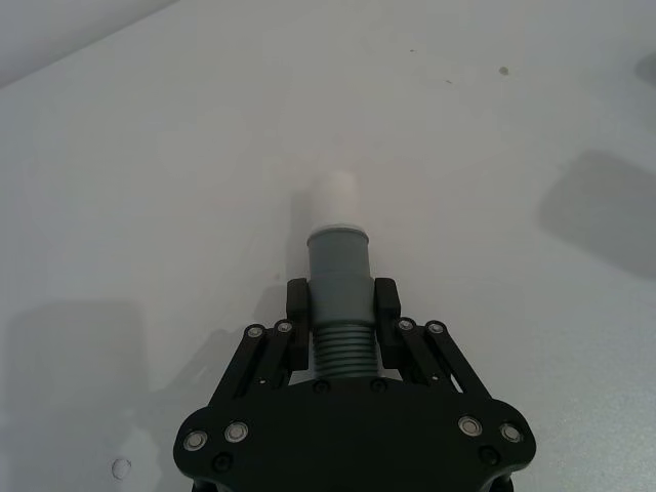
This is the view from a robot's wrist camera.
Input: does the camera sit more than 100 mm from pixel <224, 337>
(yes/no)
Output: yes
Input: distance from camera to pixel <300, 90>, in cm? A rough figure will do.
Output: Pixel <300, 90> sits about 23 cm away.
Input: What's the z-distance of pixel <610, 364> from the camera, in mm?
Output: I'd estimate 156 mm.
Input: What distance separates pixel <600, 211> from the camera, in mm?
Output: I'd say 184 mm.
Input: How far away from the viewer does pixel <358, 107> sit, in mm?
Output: Depth: 221 mm.
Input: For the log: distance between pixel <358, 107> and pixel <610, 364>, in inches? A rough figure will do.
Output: They're about 7 in apart.
